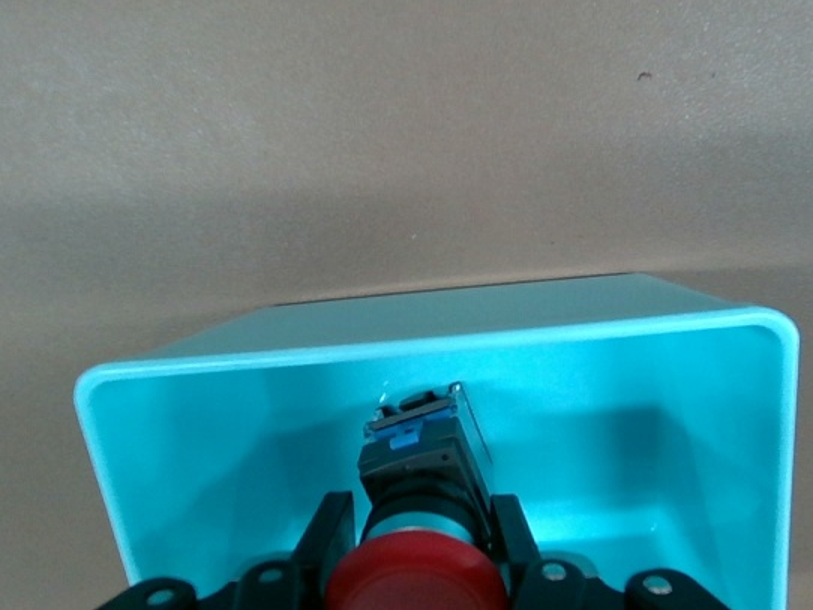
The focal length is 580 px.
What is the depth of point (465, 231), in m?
0.17
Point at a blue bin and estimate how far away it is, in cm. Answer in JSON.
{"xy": [633, 396], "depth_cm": 18.3}
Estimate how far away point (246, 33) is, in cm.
16.1
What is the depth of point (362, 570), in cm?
11.3
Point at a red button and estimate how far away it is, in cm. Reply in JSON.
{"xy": [414, 594], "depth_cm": 11.2}
